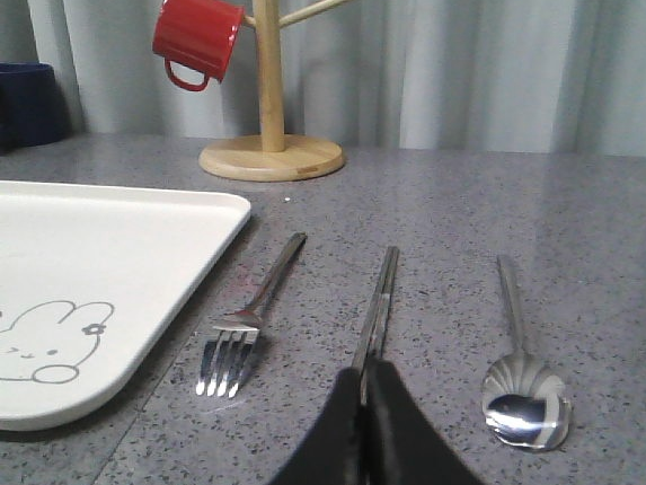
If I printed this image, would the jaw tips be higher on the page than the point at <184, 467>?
Yes.
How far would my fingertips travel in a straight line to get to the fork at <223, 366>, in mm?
Distance is 164 millimetres.
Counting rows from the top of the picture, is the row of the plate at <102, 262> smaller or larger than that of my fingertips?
The row number is smaller for the plate at <102, 262>.
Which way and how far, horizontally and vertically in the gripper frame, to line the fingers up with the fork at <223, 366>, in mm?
The sideways and vertical offset from the gripper's axis to the fork at <223, 366> is 67 millimetres to the left and 72 millimetres down.
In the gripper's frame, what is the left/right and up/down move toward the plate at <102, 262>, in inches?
Go 6.7 inches to the left and 2.4 inches down.
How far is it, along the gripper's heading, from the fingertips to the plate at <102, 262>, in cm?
Estimated 23.7 centimetres.
